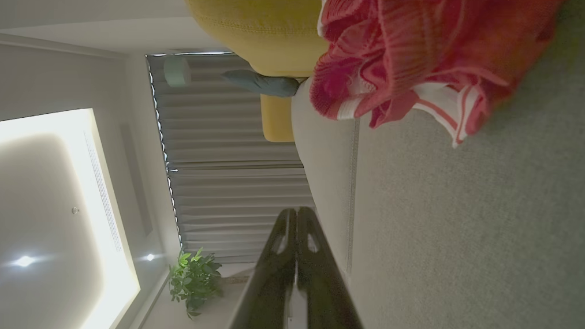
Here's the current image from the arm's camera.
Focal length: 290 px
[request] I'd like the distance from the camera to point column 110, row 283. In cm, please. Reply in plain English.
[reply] Point column 110, row 283 lies at roughly 283.6 cm from the camera.
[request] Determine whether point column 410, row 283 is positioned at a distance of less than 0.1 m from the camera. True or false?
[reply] false
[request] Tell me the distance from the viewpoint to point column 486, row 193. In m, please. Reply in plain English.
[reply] Point column 486, row 193 has a depth from the camera of 0.155 m.
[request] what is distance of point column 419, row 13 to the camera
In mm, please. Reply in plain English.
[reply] Seen from the camera, point column 419, row 13 lies at a depth of 102 mm.
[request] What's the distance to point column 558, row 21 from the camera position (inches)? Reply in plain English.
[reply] From the lens, point column 558, row 21 is about 4.6 in away.
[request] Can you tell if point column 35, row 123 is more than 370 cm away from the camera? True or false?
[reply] false
